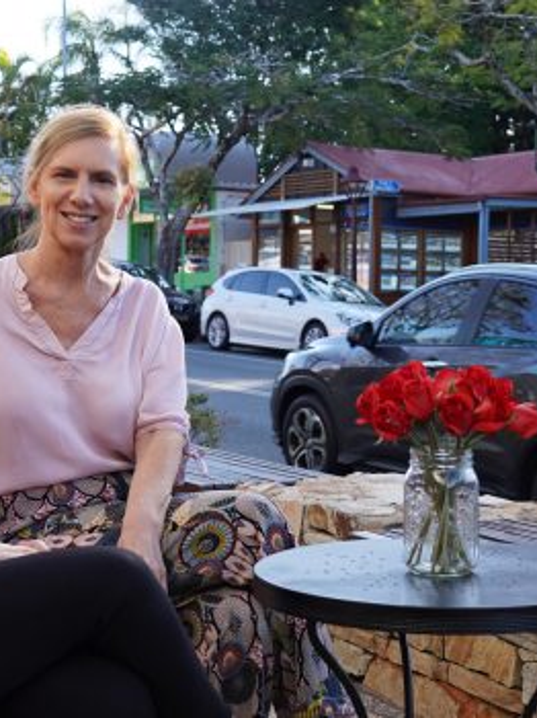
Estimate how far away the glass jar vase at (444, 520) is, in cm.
313.1
